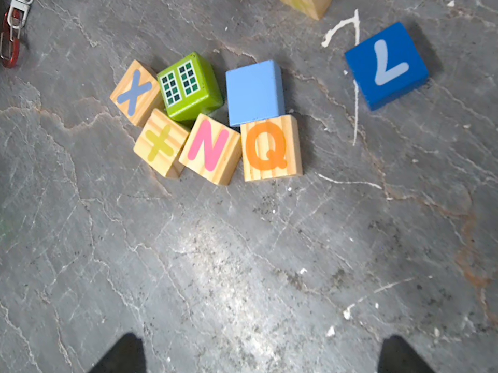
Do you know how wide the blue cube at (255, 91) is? 3 centimetres
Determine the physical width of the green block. 3 centimetres
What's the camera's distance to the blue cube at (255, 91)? 19 centimetres
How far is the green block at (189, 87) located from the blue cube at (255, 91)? 4 centimetres
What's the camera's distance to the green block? 20 centimetres
